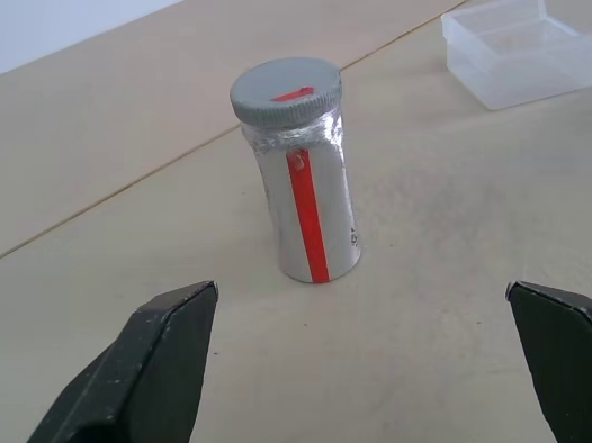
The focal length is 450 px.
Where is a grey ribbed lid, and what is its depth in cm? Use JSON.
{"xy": [307, 83], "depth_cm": 18.6}
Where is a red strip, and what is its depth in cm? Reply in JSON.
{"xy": [297, 160], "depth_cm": 19.7}
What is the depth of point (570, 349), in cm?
7.9
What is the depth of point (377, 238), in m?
0.26
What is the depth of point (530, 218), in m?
0.25
